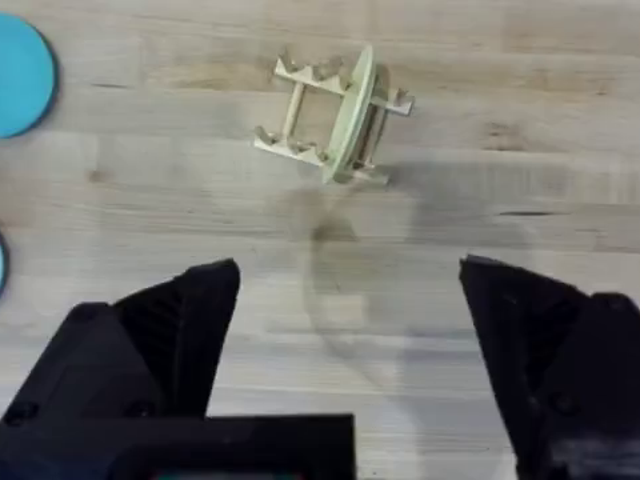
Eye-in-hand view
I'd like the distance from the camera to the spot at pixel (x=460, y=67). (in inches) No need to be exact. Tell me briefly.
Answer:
From where the picture was taken, the spot at pixel (x=460, y=67) is about 17 inches away.
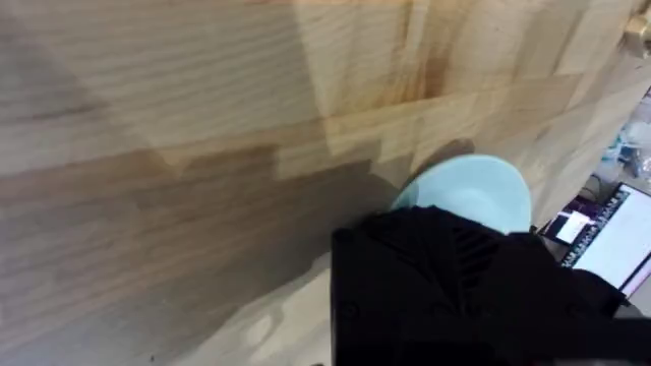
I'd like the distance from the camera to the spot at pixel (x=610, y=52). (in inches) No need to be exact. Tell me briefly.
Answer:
From where the picture was taken, the spot at pixel (x=610, y=52) is about 15 inches away.
